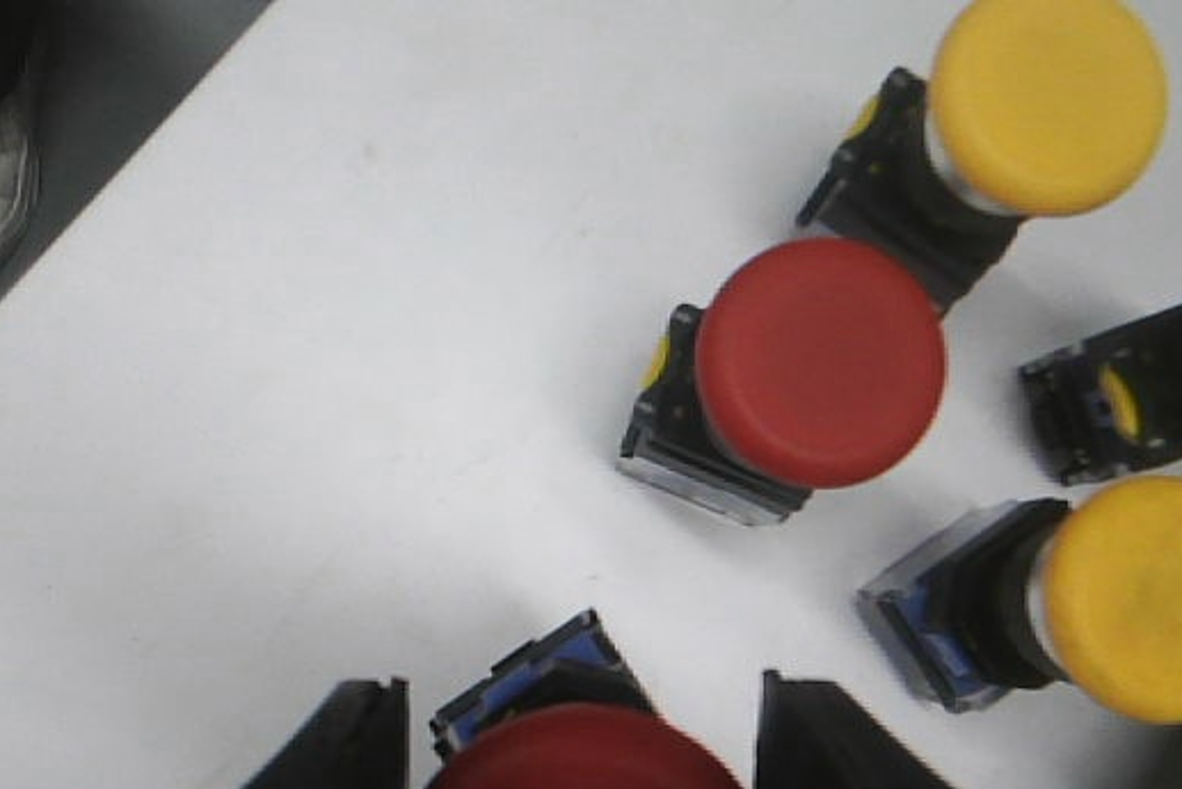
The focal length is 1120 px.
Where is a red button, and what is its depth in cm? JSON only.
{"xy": [819, 348], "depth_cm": 16.7}
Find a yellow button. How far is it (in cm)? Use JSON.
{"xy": [1048, 90], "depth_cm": 17.6}
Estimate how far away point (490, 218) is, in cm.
24.1
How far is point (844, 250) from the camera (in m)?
0.170
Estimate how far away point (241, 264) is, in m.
0.233
